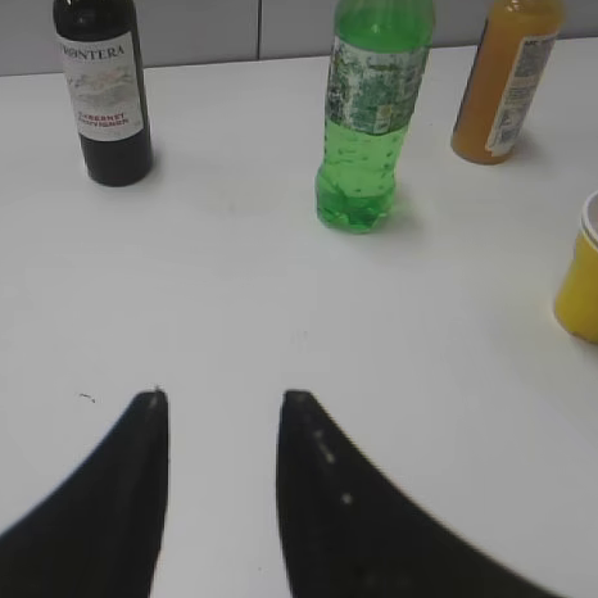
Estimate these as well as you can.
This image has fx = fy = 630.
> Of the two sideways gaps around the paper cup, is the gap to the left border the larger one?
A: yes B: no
A: yes
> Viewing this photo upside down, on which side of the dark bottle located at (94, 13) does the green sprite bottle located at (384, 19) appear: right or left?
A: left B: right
A: left
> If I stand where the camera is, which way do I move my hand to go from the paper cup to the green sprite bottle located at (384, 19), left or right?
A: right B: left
B: left
